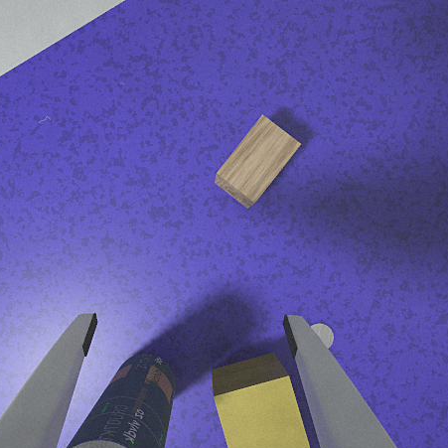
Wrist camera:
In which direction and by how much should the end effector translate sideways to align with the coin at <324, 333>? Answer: 11.5cm to the right
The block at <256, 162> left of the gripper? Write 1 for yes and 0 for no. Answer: 0
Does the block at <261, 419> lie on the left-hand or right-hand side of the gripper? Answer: right
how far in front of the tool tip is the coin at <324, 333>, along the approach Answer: 9.5cm
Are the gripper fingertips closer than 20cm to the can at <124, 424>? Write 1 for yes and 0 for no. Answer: 1
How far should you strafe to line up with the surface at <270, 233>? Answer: 6.9cm to the right
